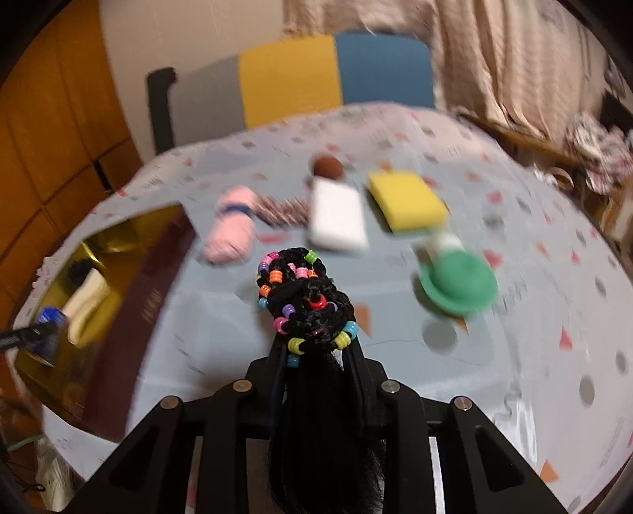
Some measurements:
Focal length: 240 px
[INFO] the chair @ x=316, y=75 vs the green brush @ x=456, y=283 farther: the chair
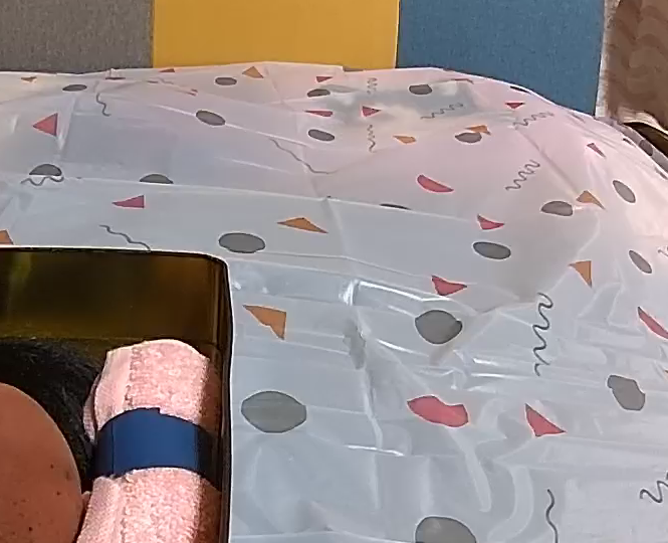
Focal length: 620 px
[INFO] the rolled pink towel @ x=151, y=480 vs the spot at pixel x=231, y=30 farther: the spot at pixel x=231, y=30
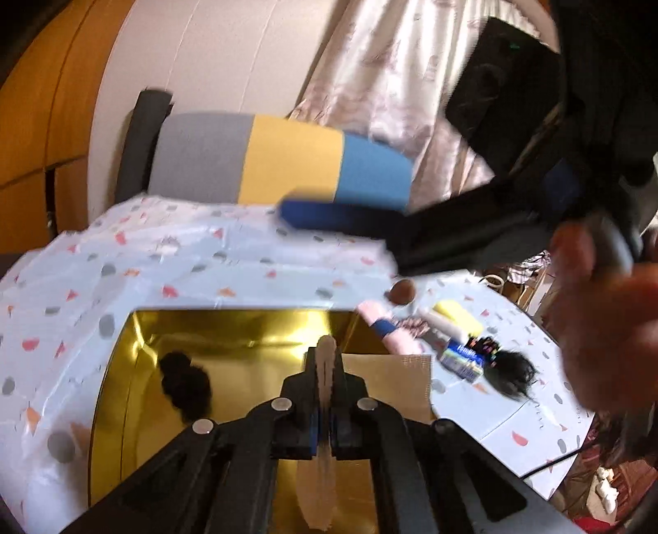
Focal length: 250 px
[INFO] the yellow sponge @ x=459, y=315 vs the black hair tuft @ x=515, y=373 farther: the yellow sponge
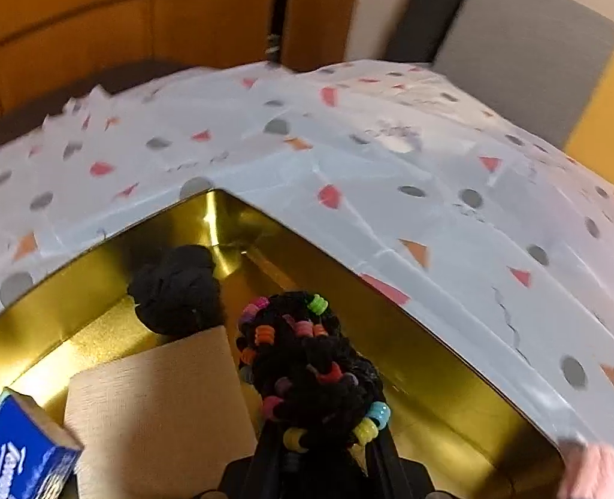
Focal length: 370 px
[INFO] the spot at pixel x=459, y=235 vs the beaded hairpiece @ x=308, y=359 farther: the spot at pixel x=459, y=235
